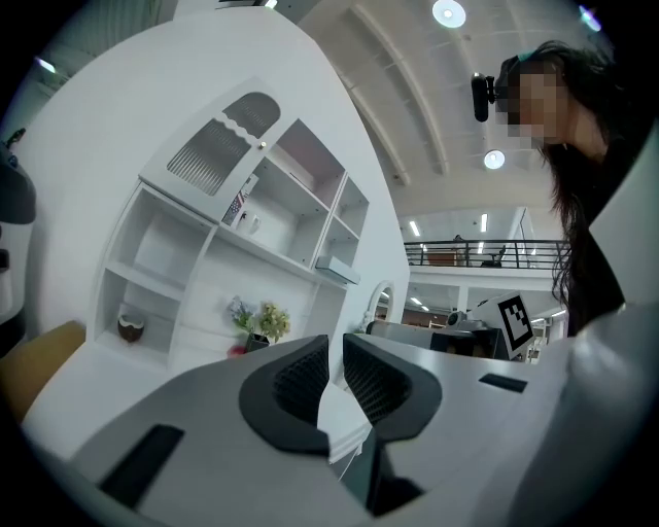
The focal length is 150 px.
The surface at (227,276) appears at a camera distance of 0.63 meters.
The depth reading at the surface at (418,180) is 5.12 meters.
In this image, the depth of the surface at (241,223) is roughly 0.51 meters.
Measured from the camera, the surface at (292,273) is 0.89 meters away.
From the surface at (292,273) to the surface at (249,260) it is 0.26 meters.
